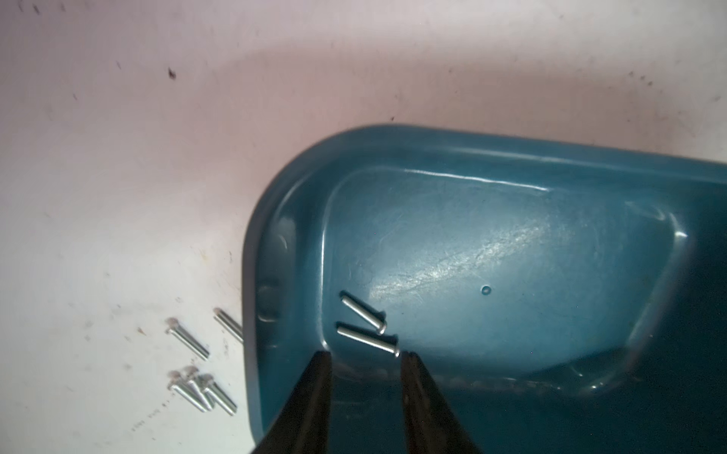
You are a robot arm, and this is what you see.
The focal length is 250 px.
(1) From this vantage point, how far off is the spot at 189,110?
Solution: ~13 centimetres
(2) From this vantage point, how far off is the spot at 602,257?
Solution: ~15 centimetres
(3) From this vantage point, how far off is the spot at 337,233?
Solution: ~15 centimetres
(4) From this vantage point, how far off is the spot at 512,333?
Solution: ~17 centimetres
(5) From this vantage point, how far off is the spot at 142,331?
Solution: ~18 centimetres
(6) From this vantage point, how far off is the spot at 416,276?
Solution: ~16 centimetres
